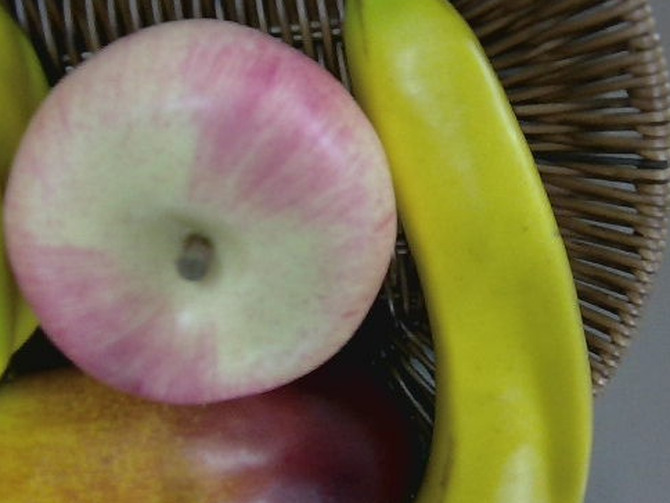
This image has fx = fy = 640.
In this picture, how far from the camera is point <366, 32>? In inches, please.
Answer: Approximately 5.5 inches
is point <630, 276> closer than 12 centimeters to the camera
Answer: No
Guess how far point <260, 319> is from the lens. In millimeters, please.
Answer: Approximately 123 millimeters
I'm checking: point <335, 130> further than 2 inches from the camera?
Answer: Yes
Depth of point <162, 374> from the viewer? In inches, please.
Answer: Approximately 4.9 inches
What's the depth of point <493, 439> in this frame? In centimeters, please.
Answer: Approximately 15.2 centimeters
